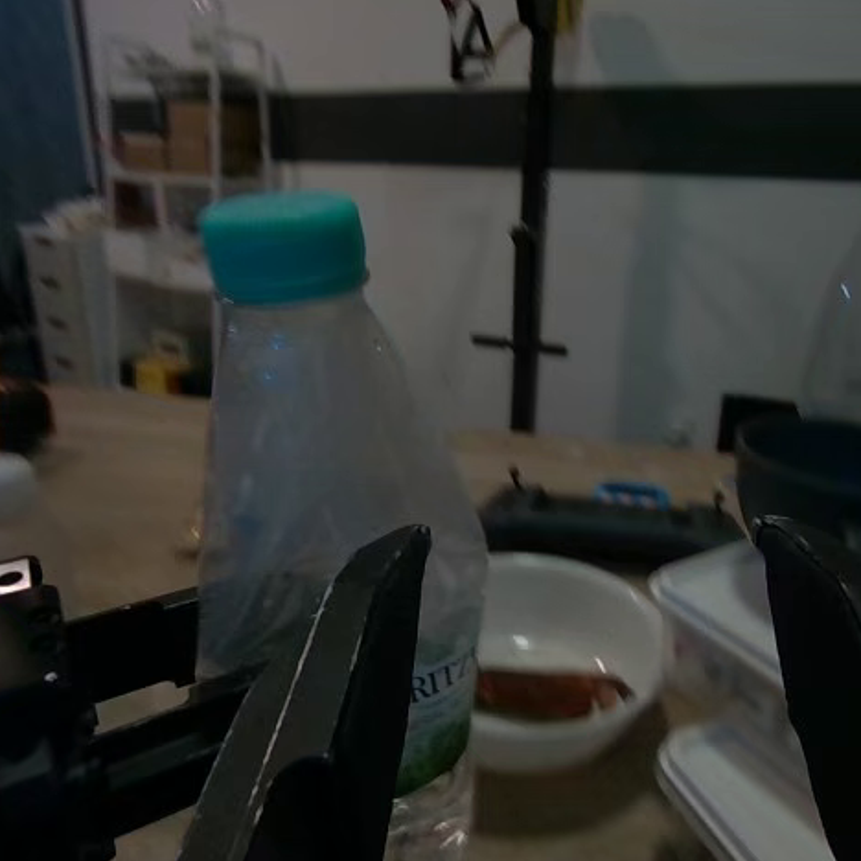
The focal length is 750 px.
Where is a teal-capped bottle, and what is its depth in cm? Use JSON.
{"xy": [333, 532], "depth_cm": 15.9}
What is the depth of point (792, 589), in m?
0.099
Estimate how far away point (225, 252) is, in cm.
14.4
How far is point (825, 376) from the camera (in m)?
0.498
